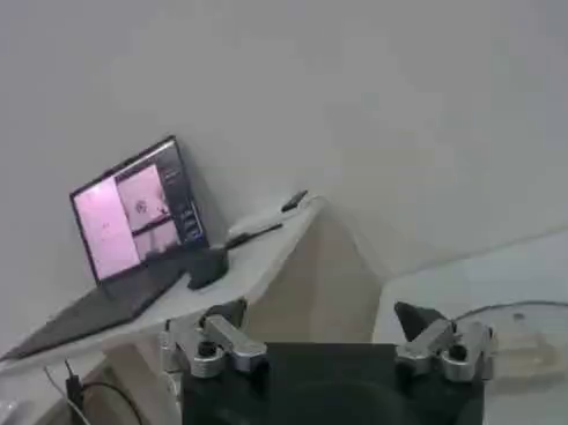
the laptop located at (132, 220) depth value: 36.6 inches
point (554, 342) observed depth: 16.8 inches
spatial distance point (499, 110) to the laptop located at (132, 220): 31.7 inches
